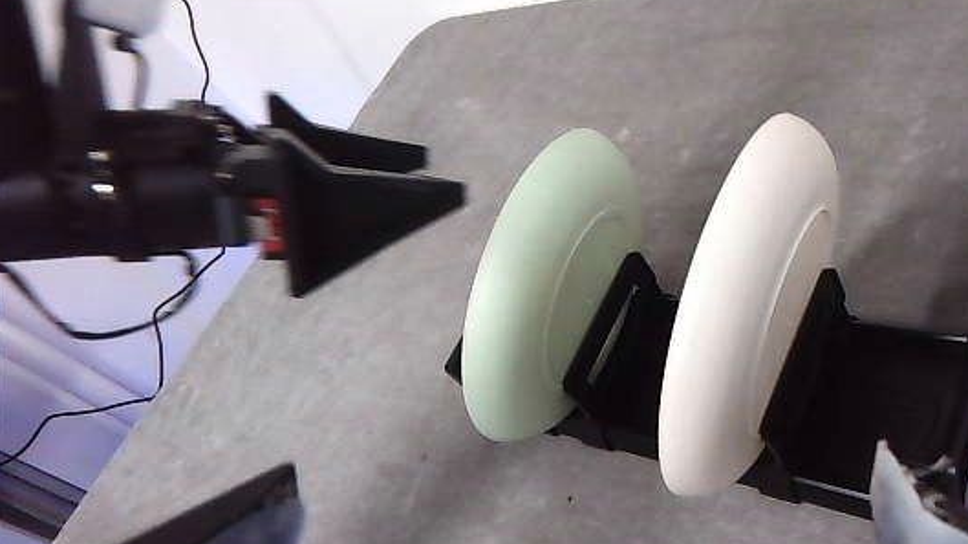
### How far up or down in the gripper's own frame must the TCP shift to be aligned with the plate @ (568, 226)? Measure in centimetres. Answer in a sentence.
In the gripper frame, the vertical correction needed to align with the plate @ (568, 226) is 3.6 cm down.

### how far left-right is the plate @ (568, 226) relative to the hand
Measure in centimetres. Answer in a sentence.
The left/right displacement of the plate @ (568, 226) relative to the tool tip is 1.4 cm to the left.

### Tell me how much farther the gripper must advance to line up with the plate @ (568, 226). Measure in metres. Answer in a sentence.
The along-axis distance from the fingertips to the plate @ (568, 226) works out to 0.317 m.

